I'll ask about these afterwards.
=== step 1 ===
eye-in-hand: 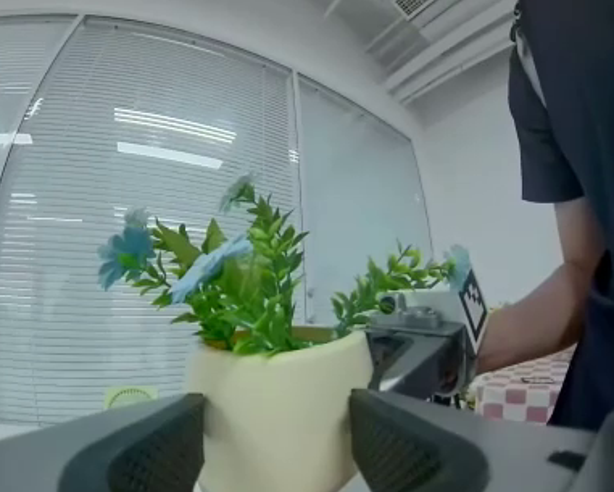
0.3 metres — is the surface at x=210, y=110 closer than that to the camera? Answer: no
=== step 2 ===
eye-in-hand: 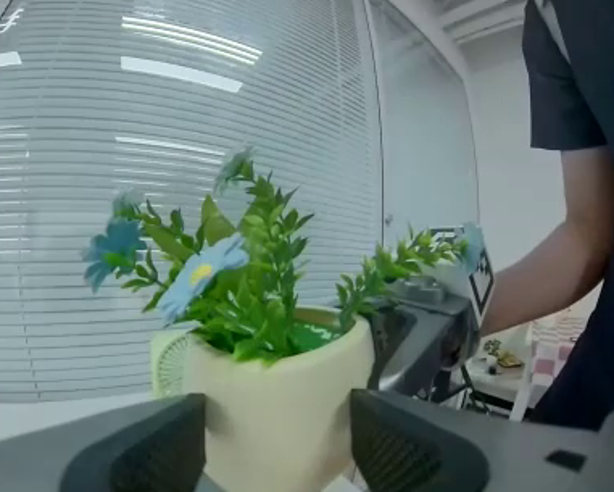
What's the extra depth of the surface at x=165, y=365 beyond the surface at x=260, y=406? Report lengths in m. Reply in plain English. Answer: Around 0.222 metres deeper.
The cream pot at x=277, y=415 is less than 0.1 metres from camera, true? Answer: yes
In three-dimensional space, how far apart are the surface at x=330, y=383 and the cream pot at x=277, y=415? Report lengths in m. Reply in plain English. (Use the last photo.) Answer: Approximately 0.022 metres.
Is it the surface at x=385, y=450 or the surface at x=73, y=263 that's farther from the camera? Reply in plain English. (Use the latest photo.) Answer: The surface at x=73, y=263 lies farther out.
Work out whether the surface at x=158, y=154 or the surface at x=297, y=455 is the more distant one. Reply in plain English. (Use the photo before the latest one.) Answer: Probably the surface at x=158, y=154.
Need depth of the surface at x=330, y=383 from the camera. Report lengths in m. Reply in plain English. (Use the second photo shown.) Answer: Estimated at 0.076 metres.
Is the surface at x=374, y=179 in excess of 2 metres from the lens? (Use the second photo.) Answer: no
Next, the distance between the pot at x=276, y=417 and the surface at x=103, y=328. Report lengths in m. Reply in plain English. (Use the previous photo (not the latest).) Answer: Roughly 0.681 metres.
